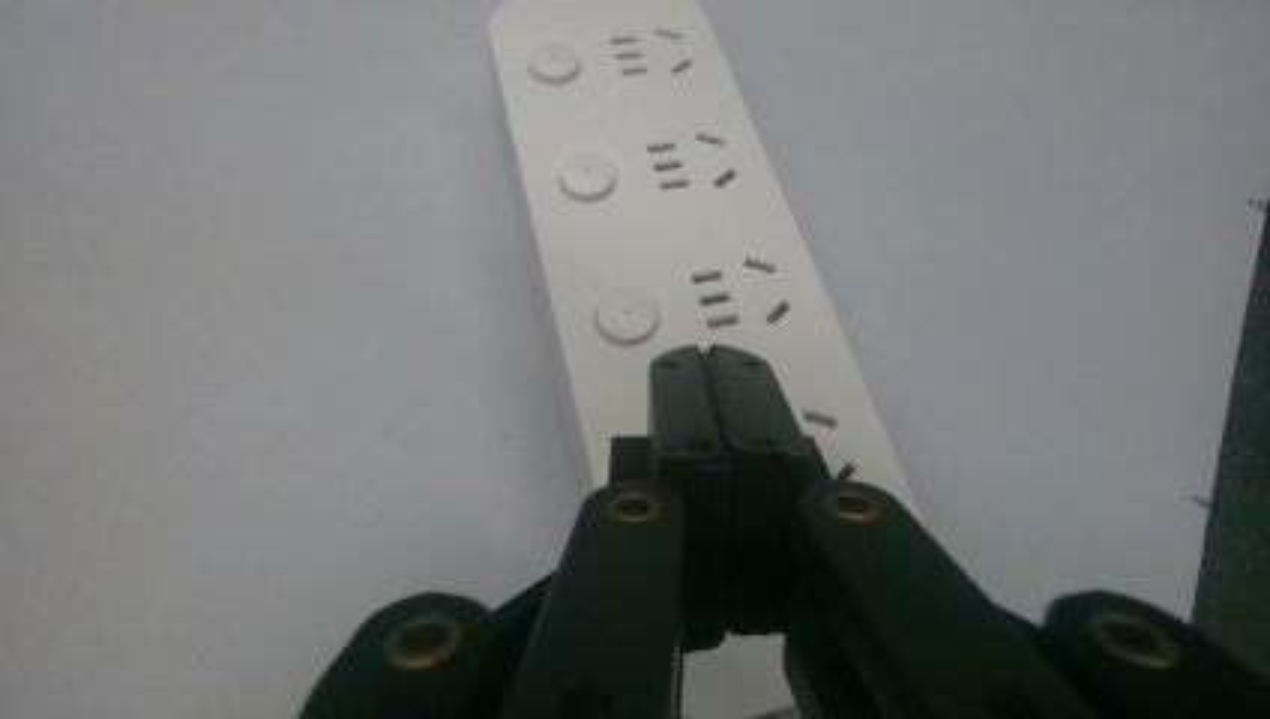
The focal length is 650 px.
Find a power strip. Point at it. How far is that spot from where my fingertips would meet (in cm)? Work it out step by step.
Where the fingertips would meet: at (685, 409), depth ≈ 11.2 cm
Power strip: at (672, 250), depth ≈ 15.9 cm
Ahead = object depth - fingertip depth = 15.9 - 11.2 = 4.7 cm
Right of the fingertips ≈ 0.1 cm
Down from the fingertips ≈ -3.5 cm
Total distance = √(ahead² + right² + down²) = √(4.7² + 0.1² + (-3.5)²) = 5.9 cm
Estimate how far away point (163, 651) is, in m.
0.144
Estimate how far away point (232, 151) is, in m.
0.199
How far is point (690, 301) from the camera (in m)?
0.153
